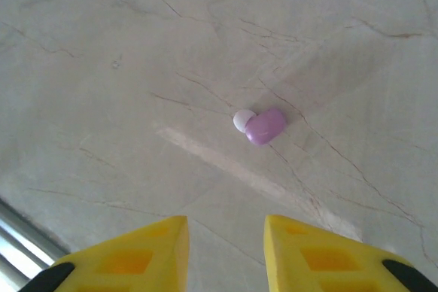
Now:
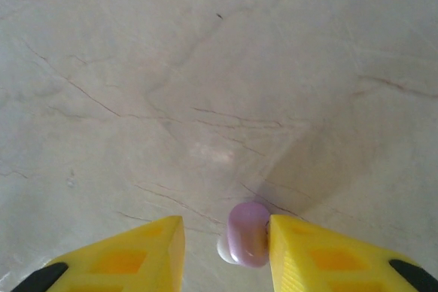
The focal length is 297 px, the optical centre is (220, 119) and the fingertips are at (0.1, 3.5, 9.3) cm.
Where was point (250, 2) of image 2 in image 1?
out of view
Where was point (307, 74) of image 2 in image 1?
[322, 9]
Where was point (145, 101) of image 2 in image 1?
[206, 9]
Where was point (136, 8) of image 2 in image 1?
out of view
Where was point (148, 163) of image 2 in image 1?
[191, 55]
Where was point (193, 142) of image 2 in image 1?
[233, 43]
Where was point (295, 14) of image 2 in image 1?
out of view
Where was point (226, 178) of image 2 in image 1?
[248, 73]
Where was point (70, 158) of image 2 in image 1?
[124, 44]
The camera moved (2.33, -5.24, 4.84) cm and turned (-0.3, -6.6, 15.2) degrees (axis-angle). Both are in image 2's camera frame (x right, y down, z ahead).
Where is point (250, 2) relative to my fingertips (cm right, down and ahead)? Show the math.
Same point in image 1: out of view, so can't triangulate
Estimated depth: about 8.6 cm
Right of the camera = (x - centre x) * depth / focal length = (250 - 220) * 8.6 / 297 = 0.9 cm
Down from the camera = (y - centre y) * depth / focal length = (2 - 119) * 8.6 / 297 = -3.4 cm
Offset = (right, down, depth) - fingertips = (0.9, -3.4, 8.6) - (0.1, 3.5, 9.3) = (0.8, -6.9, -0.7) cm
Would closing now pinch that exact spot? no
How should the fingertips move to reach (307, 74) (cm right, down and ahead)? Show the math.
Same point in image 1: (322, 9)
Lens distortion: small
With the camera's turn undone = (322, 9) rotated by (0.3, 6.6, -15.2) degrees = (327, -26)
Shift in y = -26 - 74 = -100 px
Pixels from centre = -26 - 119 = -145 px
Depth = (focal length * move down - pixels from centre * move ahead) / shift = (297 * (-5.24) - (-145) * 4.84) / (-100) = (-1556.28 - (-701.8)) / (-100) = -854.48 / (-100) = 8.5 cm
Right of the camera = (x - centre x) * depth / focal length = (307 - 220) * 8.5 / 297 = 2.5 cm
Down from the camera = (y - centre y) * depth / focal length = (74 - 119) * 8.5 / 297 = -1.3 cm
Offset = (right, down, depth) - fingertips = (2.5, -1.3, 8.5) - (0.1, 3.5, 9.3) = (2.4, -4.8, -0.8) cm
Would closing now pinch that exact spot? no
